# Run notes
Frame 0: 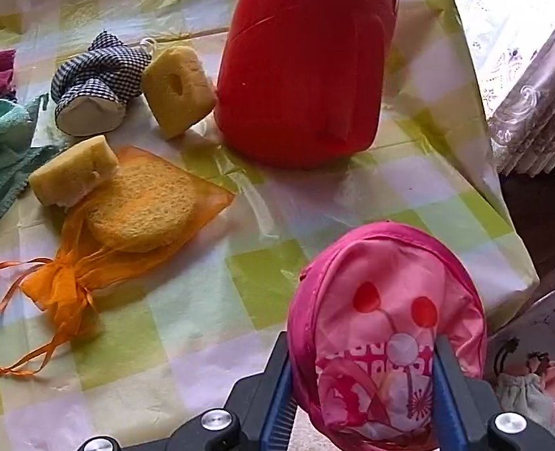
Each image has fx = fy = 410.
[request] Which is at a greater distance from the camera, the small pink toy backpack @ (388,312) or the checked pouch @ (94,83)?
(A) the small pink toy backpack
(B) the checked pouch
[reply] B
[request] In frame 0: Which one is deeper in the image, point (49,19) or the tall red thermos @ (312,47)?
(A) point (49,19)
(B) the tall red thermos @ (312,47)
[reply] A
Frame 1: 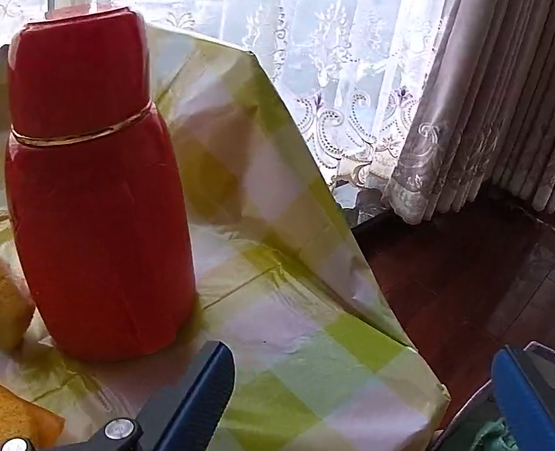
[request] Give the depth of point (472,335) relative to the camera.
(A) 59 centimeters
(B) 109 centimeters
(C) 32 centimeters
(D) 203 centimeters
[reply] B
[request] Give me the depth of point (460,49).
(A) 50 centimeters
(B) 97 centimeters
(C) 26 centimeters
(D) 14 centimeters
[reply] B
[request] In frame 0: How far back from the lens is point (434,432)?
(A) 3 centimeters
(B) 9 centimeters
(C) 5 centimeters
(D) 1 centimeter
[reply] B
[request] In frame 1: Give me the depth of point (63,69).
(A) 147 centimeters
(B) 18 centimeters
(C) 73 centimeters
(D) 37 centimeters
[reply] B
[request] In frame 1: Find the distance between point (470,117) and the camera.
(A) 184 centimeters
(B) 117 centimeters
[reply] B
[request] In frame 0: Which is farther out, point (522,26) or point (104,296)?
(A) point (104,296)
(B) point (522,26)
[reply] B
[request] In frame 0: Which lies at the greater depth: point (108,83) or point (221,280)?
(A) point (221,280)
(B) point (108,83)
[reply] B
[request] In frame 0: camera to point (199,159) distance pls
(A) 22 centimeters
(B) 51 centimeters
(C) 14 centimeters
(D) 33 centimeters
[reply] D
